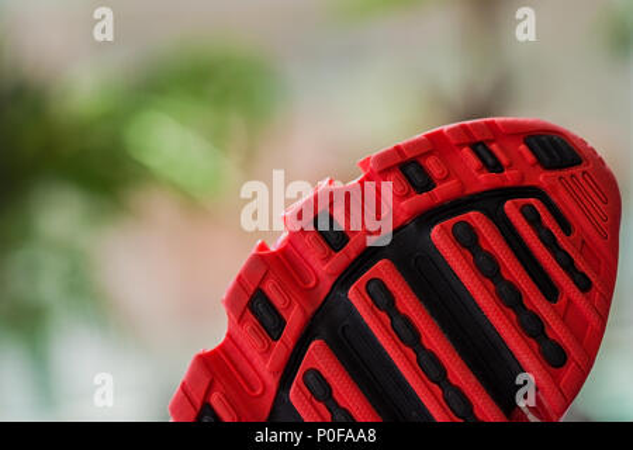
In camera coordinates, the spot at x=481, y=296 has a depth of 323 millimetres.
The range from the camera to the sneaker @ x=426, y=287 is 329 millimetres.
In this image, the depth of the spot at x=428, y=362 is roughly 324 millimetres.
